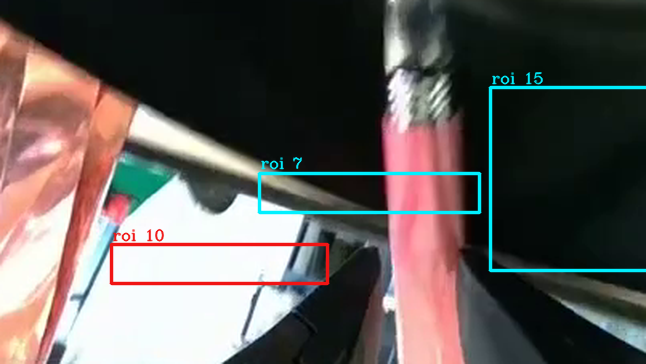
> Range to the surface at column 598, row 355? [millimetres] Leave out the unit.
59
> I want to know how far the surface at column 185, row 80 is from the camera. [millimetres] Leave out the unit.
123
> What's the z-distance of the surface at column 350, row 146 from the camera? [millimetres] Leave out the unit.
139
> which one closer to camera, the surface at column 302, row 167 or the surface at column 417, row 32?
surface at column 417, row 32
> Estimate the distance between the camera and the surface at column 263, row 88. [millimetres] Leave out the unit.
129
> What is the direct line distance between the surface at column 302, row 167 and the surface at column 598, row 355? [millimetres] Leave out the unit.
92
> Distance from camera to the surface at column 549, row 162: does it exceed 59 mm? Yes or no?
Yes.
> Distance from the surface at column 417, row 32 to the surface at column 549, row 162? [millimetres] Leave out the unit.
47
